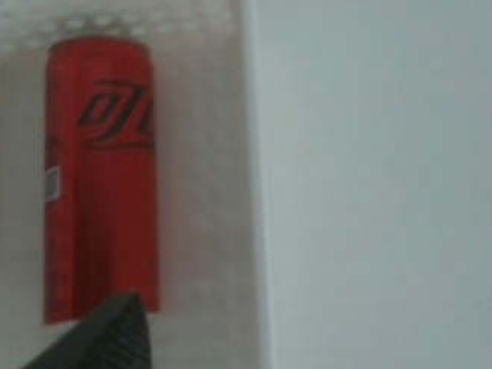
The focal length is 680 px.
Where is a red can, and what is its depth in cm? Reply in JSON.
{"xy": [100, 109], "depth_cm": 33.3}
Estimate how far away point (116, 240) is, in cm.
32.3
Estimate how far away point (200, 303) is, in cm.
36.7
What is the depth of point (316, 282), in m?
0.38
